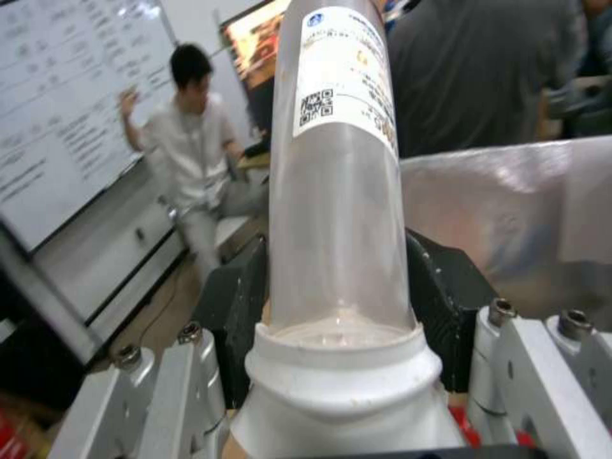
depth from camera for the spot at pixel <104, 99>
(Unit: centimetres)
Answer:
185.8 cm
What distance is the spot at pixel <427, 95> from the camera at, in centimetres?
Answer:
74.8 cm
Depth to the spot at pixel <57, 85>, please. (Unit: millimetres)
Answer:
1684 mm
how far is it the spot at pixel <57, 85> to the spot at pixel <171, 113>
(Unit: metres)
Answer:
0.791 m
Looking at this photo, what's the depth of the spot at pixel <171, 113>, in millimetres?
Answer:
1461 mm
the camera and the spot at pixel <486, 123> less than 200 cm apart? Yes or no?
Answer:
yes
